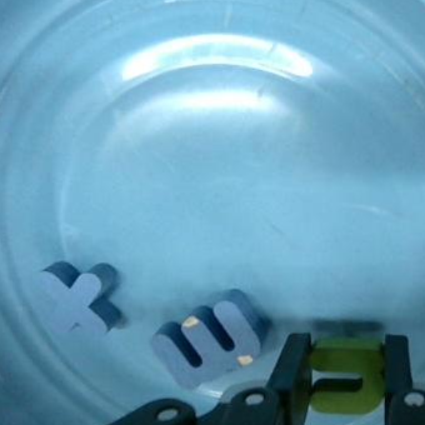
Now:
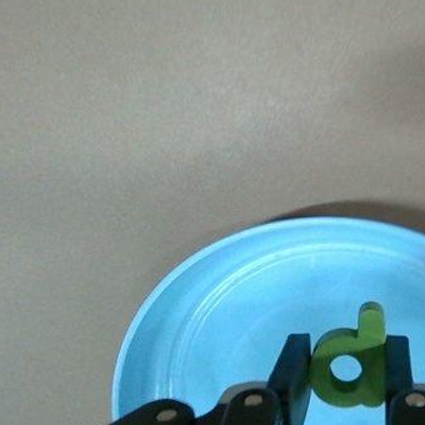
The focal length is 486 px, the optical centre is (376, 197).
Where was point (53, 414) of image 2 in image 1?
out of view
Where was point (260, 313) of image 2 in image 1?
[136, 77]
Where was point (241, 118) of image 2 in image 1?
out of view
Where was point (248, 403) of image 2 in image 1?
on the gripper
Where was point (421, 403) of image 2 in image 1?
on the gripper
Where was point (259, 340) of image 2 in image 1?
[126, 119]
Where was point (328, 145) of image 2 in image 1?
out of view
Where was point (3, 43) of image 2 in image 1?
out of view
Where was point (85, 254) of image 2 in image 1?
out of view
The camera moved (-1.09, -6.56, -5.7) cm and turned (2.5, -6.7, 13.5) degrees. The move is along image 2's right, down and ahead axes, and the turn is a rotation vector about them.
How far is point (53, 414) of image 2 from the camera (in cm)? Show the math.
Same point in image 1: out of view, so can't triangulate
Depth ≈ 24.6 cm
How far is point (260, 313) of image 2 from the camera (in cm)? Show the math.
Same point in image 1: (136, 77)
Lens distortion: small
Corrected for the turn = (136, 77) rotated by (-2.5, 6.7, -13.5) degrees = (187, 154)
Disparity in y = 154 − 313 = -159 px
Pixels from centre = 154 − 197 = -43 px
Depth = (focal length × move down − pixels from centre × move ahead) / disparity = (486 × (-6.56) − (-43) × (-5.7)) / (-159) = (-3188.16 − 245.1) / (-159) = -3433.26 / (-159) = 21.6 cm
